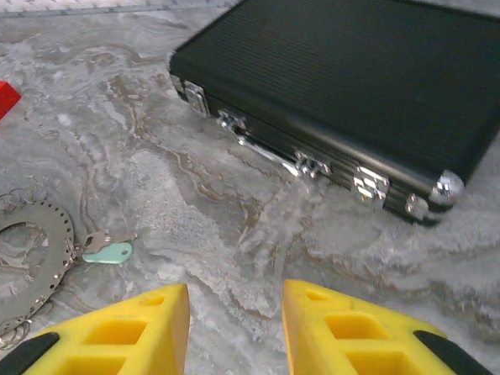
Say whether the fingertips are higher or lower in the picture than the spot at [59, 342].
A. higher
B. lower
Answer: A.
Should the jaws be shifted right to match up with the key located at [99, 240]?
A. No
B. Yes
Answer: A.
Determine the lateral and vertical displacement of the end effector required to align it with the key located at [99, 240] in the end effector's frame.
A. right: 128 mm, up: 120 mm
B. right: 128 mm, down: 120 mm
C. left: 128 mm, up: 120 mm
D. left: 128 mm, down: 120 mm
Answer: D.
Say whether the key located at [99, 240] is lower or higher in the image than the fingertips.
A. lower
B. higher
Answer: B.
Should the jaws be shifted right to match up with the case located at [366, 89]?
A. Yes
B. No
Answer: A.
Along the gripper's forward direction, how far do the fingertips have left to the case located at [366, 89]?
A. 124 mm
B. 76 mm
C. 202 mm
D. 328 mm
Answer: C.
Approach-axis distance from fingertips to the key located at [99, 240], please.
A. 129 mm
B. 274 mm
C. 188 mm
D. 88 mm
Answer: C.
